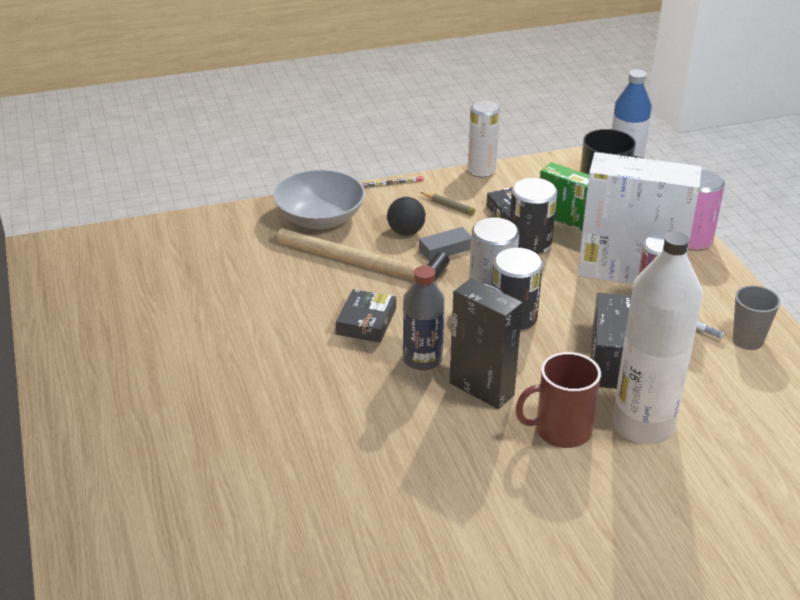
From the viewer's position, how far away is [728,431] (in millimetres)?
1641

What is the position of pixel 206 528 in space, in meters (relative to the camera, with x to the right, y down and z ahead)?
(-0.244, 0.289, 1.494)

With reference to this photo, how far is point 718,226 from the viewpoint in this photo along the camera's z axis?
3.640 metres

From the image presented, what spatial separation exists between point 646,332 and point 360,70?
3131mm

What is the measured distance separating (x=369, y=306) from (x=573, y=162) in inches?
23.95

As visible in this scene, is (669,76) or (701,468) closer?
(701,468)

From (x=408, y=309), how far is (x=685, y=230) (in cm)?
46.9

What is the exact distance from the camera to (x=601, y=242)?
1880 millimetres

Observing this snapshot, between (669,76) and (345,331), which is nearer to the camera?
(345,331)

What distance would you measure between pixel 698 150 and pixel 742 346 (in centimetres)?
235.3

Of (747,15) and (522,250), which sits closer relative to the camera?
(522,250)

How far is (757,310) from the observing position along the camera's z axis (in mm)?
1728

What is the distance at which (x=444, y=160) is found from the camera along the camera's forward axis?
394.7 centimetres

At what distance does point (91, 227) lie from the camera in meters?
2.035

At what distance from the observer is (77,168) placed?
12.767ft

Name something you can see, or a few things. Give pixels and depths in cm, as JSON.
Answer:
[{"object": "bottle", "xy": [423, 321], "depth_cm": 168.5}, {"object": "box", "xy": [485, 342], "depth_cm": 162.2}]

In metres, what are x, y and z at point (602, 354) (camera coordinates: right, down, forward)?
(0.287, 0.077, 1.675)

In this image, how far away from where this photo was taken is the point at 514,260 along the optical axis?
1.774m
